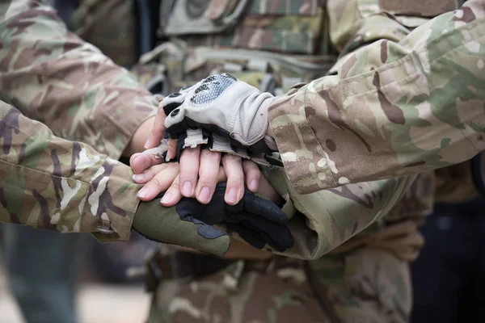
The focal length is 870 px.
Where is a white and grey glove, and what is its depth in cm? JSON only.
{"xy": [221, 112], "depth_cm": 90.8}
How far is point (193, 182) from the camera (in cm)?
92.8
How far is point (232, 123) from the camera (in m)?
0.907
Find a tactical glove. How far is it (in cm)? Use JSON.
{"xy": [203, 217], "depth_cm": 93.7}
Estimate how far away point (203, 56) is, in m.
1.215
